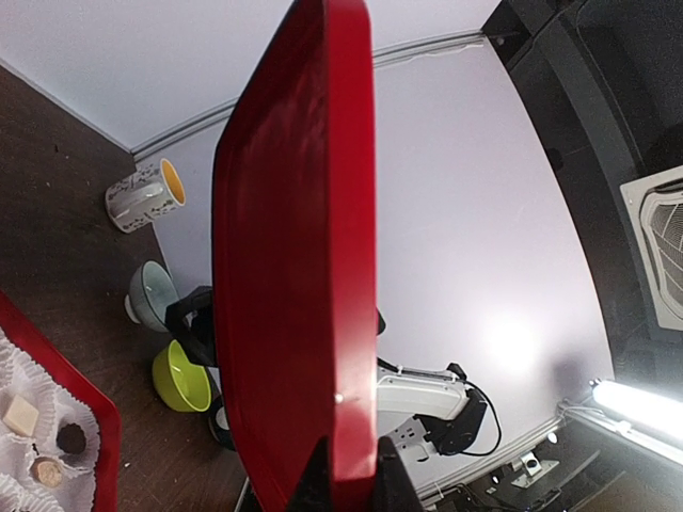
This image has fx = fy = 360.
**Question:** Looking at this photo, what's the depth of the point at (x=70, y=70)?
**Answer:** about 38.2 cm

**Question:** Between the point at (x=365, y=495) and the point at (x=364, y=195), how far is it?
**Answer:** about 6.2 cm

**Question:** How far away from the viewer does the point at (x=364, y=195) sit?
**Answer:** about 6.1 cm

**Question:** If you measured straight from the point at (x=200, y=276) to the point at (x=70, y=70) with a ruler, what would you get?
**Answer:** about 49.5 cm

